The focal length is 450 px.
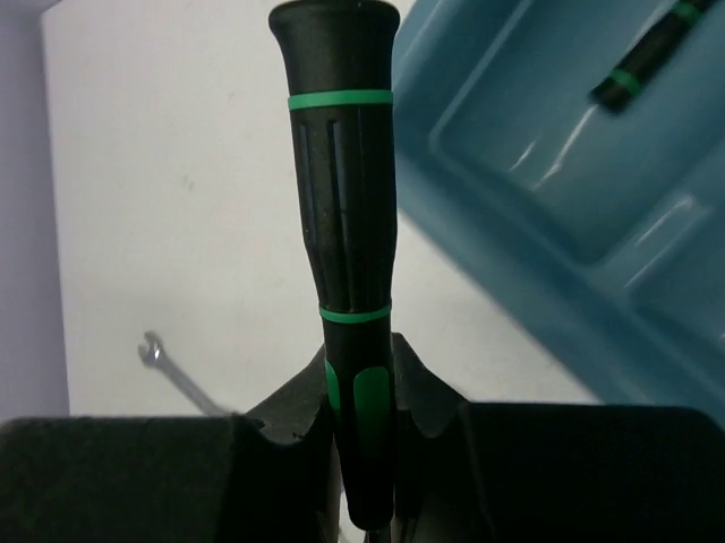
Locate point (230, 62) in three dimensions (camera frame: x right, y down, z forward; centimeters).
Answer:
(-12.2, -18.8, 39.2)

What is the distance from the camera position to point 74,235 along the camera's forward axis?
0.579m

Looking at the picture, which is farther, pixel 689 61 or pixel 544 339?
pixel 689 61

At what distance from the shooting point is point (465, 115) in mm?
233

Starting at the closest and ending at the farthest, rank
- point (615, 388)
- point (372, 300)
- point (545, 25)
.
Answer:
point (372, 300) → point (615, 388) → point (545, 25)

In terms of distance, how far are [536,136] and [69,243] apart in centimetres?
60.2

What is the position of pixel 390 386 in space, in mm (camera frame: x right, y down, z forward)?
(5, 23, 93)

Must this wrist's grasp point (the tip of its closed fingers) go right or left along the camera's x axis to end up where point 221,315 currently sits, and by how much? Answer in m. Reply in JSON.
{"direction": "left", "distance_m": 0.136}

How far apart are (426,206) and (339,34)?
0.152 meters

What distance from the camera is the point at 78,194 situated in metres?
0.566

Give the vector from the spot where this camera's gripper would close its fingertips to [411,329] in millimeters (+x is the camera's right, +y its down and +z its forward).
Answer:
(32, 15, 157)

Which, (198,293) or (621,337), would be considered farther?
(198,293)

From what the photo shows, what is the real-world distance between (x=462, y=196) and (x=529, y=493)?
0.216m

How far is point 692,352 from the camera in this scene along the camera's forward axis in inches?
7.94

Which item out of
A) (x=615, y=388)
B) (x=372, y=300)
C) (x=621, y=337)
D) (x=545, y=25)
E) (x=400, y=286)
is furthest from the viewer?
(x=400, y=286)

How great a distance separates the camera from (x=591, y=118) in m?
0.225

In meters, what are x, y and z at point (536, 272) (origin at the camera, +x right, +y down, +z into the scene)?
(0.078, -0.001, 0.207)

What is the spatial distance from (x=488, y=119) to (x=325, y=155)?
0.635 feet

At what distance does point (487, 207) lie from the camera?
0.240 m

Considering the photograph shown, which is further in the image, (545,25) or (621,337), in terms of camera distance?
(545,25)

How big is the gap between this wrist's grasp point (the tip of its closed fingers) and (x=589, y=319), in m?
0.107

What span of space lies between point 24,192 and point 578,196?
0.701 metres

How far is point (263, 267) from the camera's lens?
383mm

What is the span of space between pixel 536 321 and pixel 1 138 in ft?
2.369

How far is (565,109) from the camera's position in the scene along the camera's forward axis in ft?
0.757

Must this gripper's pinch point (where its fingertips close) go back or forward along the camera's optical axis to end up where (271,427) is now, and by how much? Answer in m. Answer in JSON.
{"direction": "back", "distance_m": 0.075}

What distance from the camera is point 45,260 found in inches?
24.78
